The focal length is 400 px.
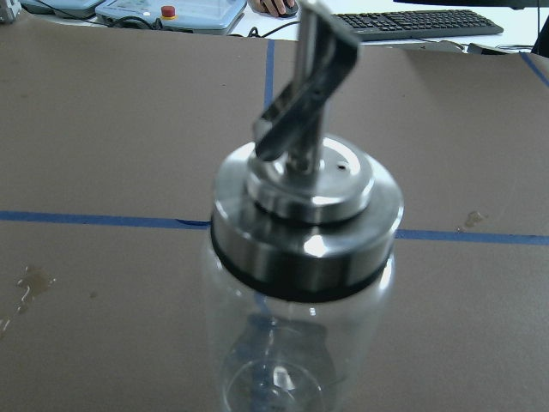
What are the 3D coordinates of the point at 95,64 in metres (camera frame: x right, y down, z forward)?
(-0.232, -0.181, 0.511)

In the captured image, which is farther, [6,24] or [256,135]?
[6,24]

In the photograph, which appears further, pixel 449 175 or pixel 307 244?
pixel 449 175

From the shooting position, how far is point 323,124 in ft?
0.302

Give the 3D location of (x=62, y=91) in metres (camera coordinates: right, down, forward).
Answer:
(-0.246, -0.131, 0.457)

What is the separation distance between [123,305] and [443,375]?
8.18 inches

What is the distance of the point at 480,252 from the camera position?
1.052 feet

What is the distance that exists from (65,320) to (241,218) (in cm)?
21.0

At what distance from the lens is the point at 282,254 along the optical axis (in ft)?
0.300

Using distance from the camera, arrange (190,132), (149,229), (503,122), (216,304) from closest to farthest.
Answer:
(216,304) → (149,229) → (190,132) → (503,122)

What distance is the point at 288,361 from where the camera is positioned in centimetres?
13.0

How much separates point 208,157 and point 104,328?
189 millimetres

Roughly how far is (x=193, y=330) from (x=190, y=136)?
22.1cm

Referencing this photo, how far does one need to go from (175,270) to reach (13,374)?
0.360 ft

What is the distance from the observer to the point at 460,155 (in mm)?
420

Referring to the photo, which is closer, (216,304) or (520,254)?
(216,304)

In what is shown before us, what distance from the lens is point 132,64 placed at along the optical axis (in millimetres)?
517

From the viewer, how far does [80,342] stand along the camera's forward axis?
241 mm

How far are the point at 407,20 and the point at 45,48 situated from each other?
819mm

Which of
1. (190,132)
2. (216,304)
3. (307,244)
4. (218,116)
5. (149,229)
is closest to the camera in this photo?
(307,244)

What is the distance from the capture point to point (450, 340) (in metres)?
0.261

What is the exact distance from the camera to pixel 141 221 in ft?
1.041

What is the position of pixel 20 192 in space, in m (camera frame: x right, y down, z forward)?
(-0.214, -0.010, 0.331)
